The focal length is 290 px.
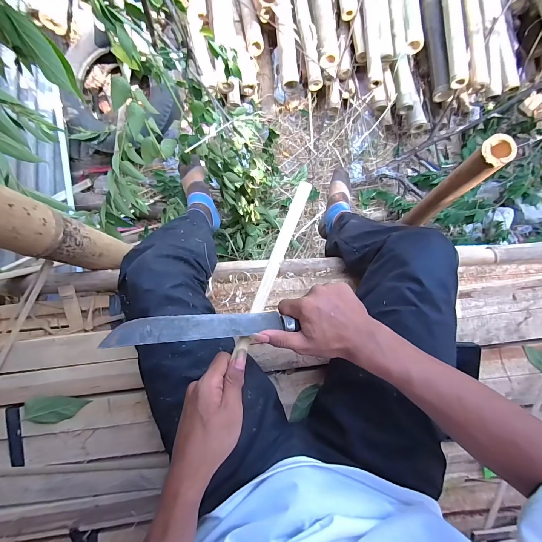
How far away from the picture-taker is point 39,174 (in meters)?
1.167

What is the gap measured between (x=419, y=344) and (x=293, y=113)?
4.189ft

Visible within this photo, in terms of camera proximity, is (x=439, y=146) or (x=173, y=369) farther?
(x=439, y=146)

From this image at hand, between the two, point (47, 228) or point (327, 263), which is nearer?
point (47, 228)

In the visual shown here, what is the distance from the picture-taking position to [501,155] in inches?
15.88

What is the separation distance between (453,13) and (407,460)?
159.7 cm

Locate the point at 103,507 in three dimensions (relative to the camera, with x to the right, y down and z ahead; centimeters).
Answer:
(-28.7, 40.6, 49.4)

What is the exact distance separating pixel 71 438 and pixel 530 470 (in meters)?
0.636

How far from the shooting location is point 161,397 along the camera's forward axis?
15.49 inches

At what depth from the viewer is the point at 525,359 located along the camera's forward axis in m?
0.504

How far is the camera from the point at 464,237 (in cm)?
119.4

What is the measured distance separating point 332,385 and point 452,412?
0.569ft

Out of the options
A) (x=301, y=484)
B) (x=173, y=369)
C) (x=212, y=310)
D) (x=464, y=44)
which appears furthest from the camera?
(x=464, y=44)

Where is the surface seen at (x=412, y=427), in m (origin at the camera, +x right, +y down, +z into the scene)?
(0.188, 0.209, 0.385)

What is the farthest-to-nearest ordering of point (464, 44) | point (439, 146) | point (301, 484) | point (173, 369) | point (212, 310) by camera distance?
point (439, 146) → point (464, 44) → point (212, 310) → point (173, 369) → point (301, 484)

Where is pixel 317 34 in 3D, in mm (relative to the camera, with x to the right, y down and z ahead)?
(187, -945, 1160)

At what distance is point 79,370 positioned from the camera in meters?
0.482

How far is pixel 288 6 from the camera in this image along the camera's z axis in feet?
4.042

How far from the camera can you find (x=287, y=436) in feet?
1.385

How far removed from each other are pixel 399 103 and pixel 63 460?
1.514 meters

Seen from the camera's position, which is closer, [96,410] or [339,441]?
[339,441]

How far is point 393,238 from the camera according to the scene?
1.528 ft

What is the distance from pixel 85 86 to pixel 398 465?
5.656ft
